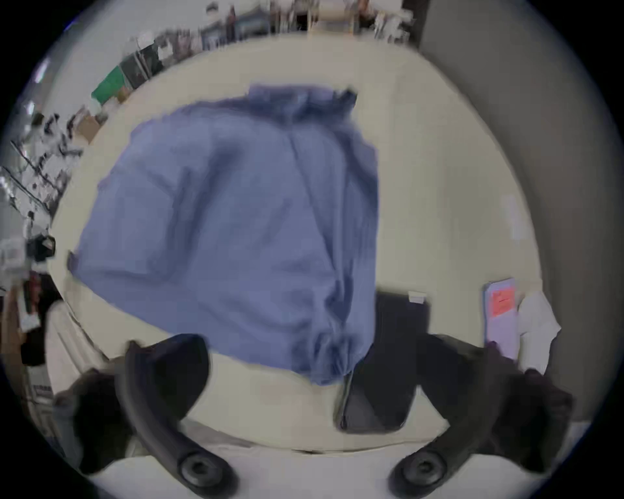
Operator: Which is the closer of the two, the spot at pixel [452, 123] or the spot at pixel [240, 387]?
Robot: spot at pixel [240, 387]
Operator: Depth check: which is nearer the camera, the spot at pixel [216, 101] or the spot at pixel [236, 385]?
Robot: spot at pixel [236, 385]
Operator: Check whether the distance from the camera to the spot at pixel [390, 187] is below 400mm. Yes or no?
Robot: Yes.
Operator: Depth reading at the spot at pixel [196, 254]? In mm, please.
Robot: 192
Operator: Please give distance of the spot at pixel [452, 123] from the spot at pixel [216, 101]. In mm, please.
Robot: 496
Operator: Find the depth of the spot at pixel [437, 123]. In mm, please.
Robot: 242
